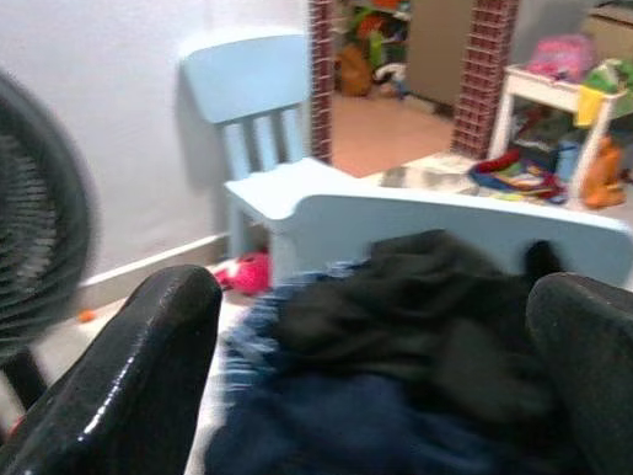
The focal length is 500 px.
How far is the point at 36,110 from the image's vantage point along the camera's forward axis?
39.2 cm

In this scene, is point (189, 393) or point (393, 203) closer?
point (189, 393)

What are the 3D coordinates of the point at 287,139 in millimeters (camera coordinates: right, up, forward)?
(-82, 281, 1466)

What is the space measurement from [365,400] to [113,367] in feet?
0.880

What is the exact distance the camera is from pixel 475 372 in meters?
0.326

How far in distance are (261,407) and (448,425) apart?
12.7 centimetres

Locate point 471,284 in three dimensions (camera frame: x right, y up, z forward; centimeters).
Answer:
(11.7, -3.5, 37.0)

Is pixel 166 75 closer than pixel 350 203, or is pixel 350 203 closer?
pixel 350 203

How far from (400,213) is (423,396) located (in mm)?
250

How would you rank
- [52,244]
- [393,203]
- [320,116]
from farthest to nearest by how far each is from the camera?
1. [320,116]
2. [393,203]
3. [52,244]

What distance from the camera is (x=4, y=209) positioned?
15.50 inches

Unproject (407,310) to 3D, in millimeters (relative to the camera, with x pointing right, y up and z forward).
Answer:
(64, -51, 349)

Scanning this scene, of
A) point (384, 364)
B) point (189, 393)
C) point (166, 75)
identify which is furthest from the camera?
point (166, 75)

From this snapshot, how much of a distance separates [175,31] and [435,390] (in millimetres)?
1155

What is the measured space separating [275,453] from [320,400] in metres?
0.043

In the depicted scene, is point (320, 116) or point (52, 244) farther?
point (320, 116)

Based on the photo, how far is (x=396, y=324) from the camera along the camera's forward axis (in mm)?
346

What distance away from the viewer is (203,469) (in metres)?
0.324

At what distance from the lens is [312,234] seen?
22.61 inches

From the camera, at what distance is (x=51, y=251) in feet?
1.349

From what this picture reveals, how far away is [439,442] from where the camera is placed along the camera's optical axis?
12.09 inches

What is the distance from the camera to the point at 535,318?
97 millimetres

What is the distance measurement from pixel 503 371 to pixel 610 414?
281mm
